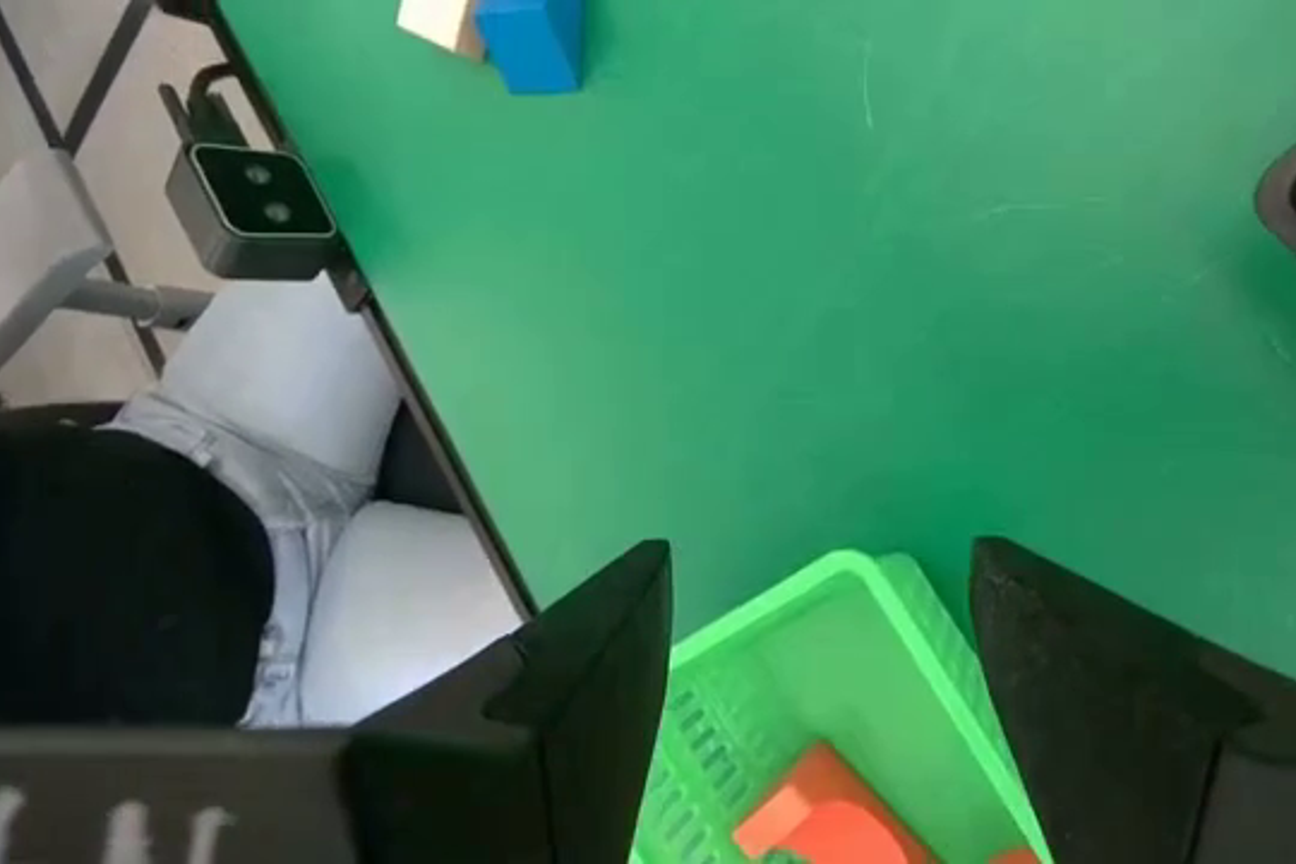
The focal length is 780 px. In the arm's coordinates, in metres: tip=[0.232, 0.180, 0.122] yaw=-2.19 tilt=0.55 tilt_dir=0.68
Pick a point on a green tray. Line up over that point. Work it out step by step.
Green tray: pixel (788, 697)
Where the gripper would land: (1002, 428)
Gap right in the image ≈ -0.053 m
Gap up in the image ≈ -0.087 m
Image right, in the arm's axes = (cos(yaw), sin(yaw)) = (cos(-2.19), sin(-2.19)) = (-0.580, -0.814)
Image up, in the arm's axes = (-sin(yaw), cos(yaw)) = (0.814, -0.580)
Move = gap right × image right + gap up × image up = -0.053 × (-0.580, -0.814) + (-0.087) × (0.814, -0.580) = (-0.040, 0.094) m
Target = tip + move = (0.232, 0.180) + (-0.040, 0.094) = (0.192, 0.274) m
Length of the move = √((-0.040)² + 0.094²) = 0.102 m
Lined up already (within 0.02 m)? 0.102 ≥ 0.02, so no
